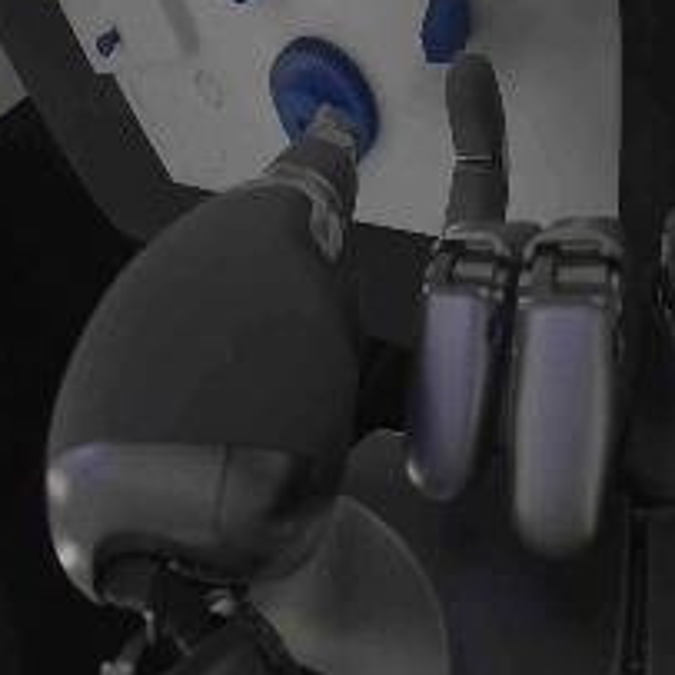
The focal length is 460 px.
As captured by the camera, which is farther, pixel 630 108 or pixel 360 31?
pixel 360 31

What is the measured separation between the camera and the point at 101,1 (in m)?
0.251

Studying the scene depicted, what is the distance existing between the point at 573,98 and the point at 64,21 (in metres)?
0.436

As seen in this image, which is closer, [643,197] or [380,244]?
[643,197]

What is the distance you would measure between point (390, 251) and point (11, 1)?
0.498 metres

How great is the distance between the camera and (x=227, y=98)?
0.893 ft

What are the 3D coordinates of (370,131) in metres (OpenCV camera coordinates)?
(0.015, -0.079, 0.206)

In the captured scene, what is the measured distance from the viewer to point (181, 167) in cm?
39.0

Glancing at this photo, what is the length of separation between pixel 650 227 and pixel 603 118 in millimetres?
54

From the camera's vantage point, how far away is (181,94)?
11.89 inches

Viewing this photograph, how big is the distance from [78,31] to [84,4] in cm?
4.1

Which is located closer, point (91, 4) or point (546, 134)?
point (546, 134)

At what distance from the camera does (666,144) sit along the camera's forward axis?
0.136 metres

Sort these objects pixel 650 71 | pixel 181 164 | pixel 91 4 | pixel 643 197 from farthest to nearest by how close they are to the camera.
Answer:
pixel 181 164, pixel 91 4, pixel 643 197, pixel 650 71

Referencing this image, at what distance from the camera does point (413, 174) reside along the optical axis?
0.224 meters

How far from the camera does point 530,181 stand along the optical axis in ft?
0.597

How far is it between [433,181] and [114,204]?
1.842 feet

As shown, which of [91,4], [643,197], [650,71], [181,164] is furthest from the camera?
[181,164]

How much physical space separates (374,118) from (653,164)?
0.424ft

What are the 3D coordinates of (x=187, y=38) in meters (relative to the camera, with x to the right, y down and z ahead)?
(-0.095, -0.139, 0.240)

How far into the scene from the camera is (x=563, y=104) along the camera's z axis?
146 millimetres

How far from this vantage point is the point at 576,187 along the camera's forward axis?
16.9 cm

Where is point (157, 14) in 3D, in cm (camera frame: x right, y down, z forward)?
(-11.2, -14.5, 22.8)
